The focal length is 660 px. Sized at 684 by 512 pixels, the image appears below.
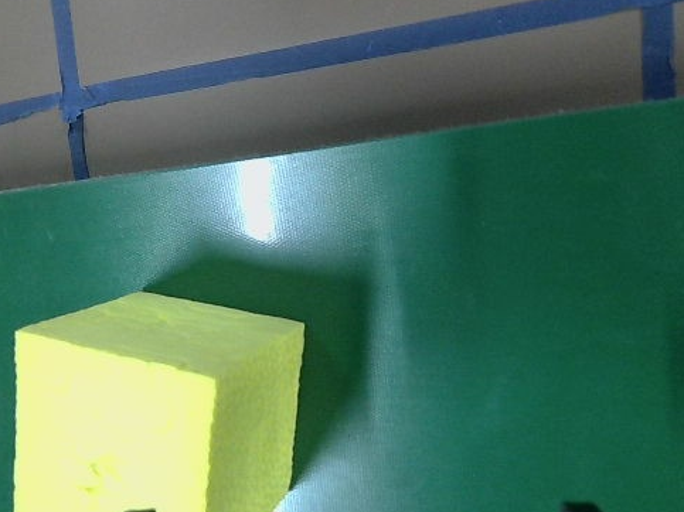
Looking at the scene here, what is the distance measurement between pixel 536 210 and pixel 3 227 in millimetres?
188

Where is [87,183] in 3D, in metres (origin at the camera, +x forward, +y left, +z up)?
(0.226, 0.089, 0.025)

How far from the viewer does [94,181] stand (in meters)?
0.225

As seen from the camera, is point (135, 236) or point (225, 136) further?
point (225, 136)

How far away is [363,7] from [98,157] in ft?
0.454

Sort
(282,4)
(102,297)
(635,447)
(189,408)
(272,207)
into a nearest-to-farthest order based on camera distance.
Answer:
(189,408)
(635,447)
(272,207)
(102,297)
(282,4)

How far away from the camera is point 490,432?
194mm

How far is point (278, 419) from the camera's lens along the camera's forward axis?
0.197 meters

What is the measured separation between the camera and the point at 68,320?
188 millimetres

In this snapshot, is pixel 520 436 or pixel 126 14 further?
pixel 126 14

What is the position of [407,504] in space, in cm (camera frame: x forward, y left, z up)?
(20.3, -2.0, -7.8)

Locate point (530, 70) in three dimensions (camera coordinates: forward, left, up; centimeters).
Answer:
(24.2, -6.7, 6.7)

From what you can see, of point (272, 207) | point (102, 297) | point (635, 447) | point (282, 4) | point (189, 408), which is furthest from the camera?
point (282, 4)

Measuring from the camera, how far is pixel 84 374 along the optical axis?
0.558 feet

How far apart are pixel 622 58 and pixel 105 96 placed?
0.213 m

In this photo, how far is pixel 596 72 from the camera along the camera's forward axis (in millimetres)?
236

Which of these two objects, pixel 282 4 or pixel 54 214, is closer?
pixel 54 214

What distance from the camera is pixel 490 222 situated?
0.187 meters

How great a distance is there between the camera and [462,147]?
18.7 centimetres

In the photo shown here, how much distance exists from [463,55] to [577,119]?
0.269ft

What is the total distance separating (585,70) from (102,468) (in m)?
0.204

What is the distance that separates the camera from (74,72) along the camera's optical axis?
0.982ft
